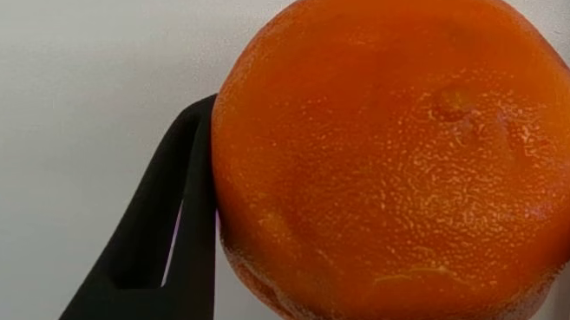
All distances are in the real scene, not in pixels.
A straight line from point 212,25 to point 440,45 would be 10 centimetres long.
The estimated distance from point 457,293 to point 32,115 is 15 centimetres.
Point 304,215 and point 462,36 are 4 centimetres apart.
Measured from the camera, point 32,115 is 18 centimetres away.
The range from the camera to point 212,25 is 17 centimetres.
